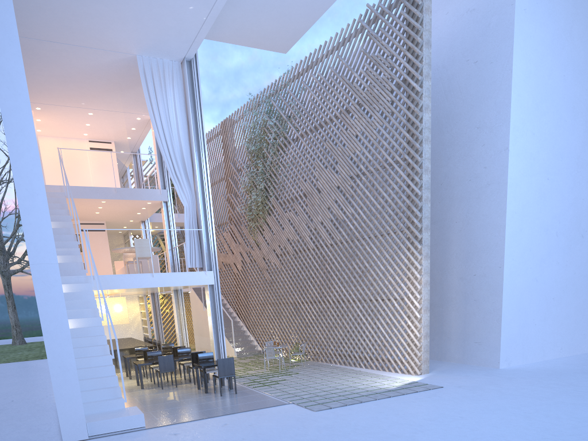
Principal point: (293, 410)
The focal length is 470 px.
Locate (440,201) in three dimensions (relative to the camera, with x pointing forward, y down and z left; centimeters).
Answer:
(625, -276, -194)

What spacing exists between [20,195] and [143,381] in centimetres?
337

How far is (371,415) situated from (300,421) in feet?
2.03

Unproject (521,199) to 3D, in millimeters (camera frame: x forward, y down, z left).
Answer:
(5498, -2455, -2649)

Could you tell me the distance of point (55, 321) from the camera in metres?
3.61

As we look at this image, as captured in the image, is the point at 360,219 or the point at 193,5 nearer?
the point at 193,5

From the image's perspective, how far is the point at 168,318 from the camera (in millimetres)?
11501

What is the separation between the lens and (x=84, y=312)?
16.3 feet

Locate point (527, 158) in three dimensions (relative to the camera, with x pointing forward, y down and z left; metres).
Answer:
(5.42, -2.89, -2.68)

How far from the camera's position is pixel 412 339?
19.0 feet

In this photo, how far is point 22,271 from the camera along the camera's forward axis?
1474cm

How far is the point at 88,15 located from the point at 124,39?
20.0 inches

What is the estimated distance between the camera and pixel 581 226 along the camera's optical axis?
6074mm

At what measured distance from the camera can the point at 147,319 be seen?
1043 cm

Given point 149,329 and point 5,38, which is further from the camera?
point 149,329

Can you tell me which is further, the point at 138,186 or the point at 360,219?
the point at 138,186

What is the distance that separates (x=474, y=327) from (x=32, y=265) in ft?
16.4

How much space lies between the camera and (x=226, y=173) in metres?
8.76

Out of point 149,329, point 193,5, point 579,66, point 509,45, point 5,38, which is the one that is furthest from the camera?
point 149,329

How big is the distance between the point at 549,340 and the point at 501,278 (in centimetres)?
124

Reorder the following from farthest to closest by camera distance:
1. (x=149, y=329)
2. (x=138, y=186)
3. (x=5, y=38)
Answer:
(x=149, y=329), (x=138, y=186), (x=5, y=38)

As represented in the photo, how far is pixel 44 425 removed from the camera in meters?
4.45

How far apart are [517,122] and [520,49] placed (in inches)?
27.5
